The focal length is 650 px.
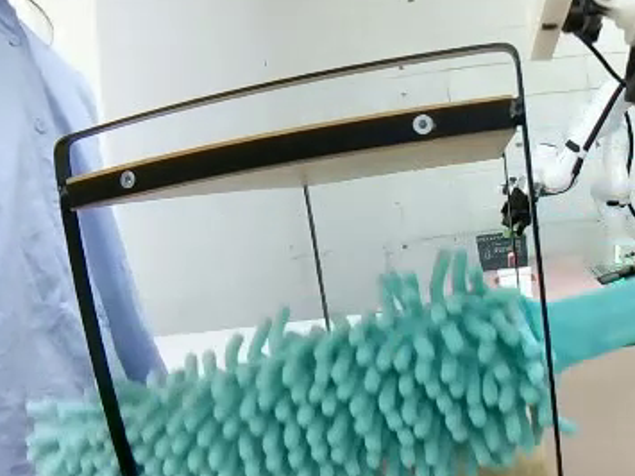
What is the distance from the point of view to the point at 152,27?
7.881ft

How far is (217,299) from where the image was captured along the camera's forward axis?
2631mm

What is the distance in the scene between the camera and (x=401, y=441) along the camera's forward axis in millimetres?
273

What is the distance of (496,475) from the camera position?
303 mm

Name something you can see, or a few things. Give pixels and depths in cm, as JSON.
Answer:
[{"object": "teal microfibre duster", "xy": [321, 421], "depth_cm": 27.9}]

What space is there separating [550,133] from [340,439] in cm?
339.9

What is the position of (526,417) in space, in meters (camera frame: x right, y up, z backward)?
(0.091, -0.078, -0.265)

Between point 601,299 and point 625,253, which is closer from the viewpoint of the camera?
point 601,299

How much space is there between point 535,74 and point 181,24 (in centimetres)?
190.5

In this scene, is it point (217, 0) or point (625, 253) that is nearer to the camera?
point (625, 253)

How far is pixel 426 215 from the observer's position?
11.710 ft

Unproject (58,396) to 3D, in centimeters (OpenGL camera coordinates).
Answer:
(-20.9, -11.9, -47.8)

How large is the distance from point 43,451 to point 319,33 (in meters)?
3.562

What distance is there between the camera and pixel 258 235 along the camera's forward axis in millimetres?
3168

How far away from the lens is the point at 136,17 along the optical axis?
2.292 m

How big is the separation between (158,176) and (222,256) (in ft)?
8.183

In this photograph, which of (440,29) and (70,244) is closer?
(70,244)

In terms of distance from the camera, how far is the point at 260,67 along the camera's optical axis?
3526 mm
